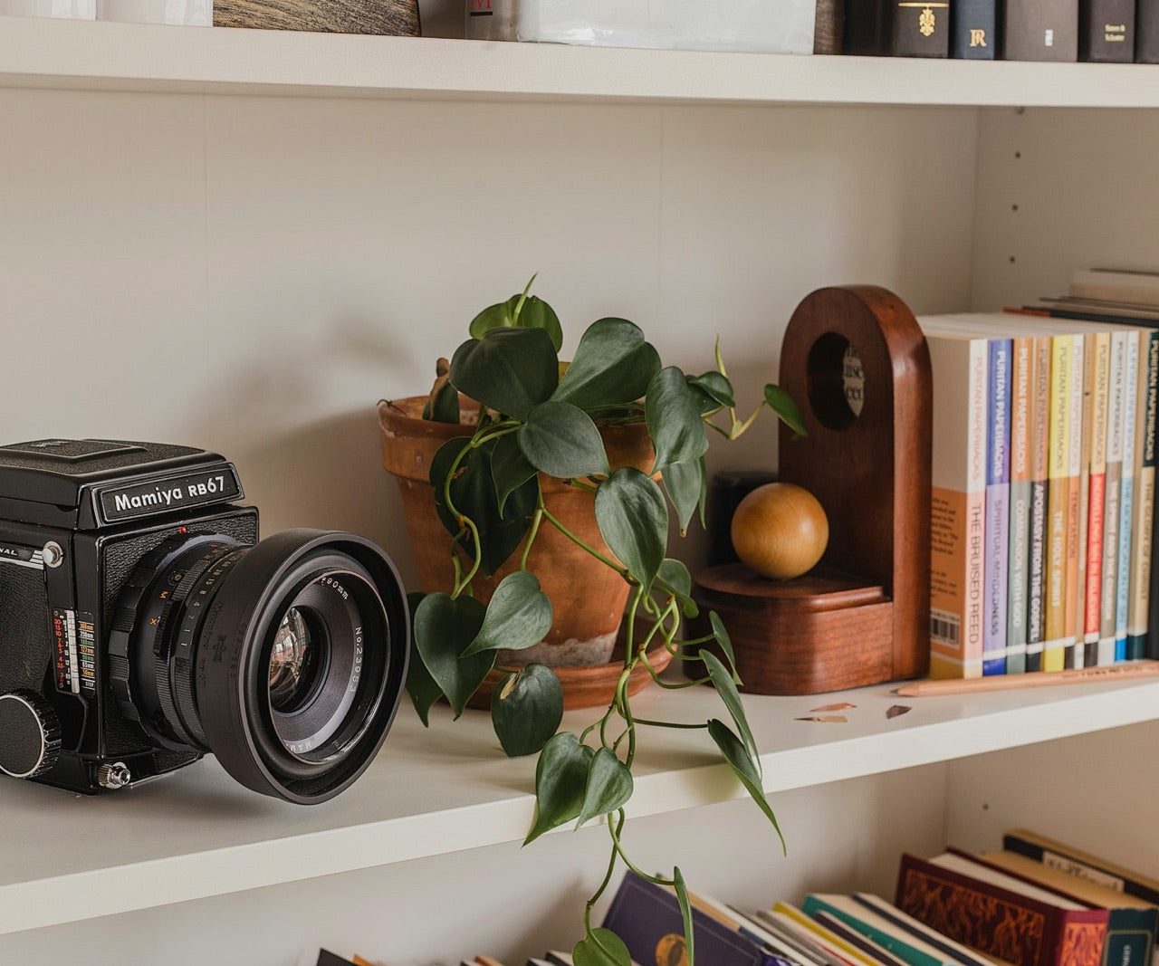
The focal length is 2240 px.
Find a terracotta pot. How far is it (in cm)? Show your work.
Location: (550, 551)
Edge pixels: (378, 413), (619, 623)
Span in pixels = sqrt((619 - 378)**2 + (623 - 413)**2) = 320 px
Real span ~ 14.8 cm
Depth = focal length * real span / span in pixels = 2240 * 14.8 / 320 = 103.6 cm
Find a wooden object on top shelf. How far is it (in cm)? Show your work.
Location: (855, 498)
Edge pixels: (816, 693), (876, 290)
Span in pixels = sqrt((876 - 816)**2 + (693 - 290)**2) = 407 px
Real span ~ 20.1 cm
Depth = focal length * real span / span in pixels = 2240 * 20.1 / 407 = 110.6 cm
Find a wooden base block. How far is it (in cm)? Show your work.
Location: (799, 629)
Edge pixels: (698, 604), (893, 650)
Span in pixels = sqrt((893 - 698)**2 + (650 - 604)**2) = 200 px
Real span ~ 9.8 cm
Depth = focal length * real span / span in pixels = 2240 * 9.8 / 200 = 109.8 cm
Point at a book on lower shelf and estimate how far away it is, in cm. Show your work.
Location: (665, 928)
Edge pixels: (608, 907), (787, 965)
Span in pixels = sqrt((787 - 608)**2 + (965 - 907)**2) = 188 px
Real span ~ 9.7 cm
Depth = focal length * real span / span in pixels = 2240 * 9.7 / 188 = 115.6 cm
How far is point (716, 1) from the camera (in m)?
0.99
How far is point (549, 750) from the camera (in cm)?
96.2
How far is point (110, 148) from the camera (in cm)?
104.9
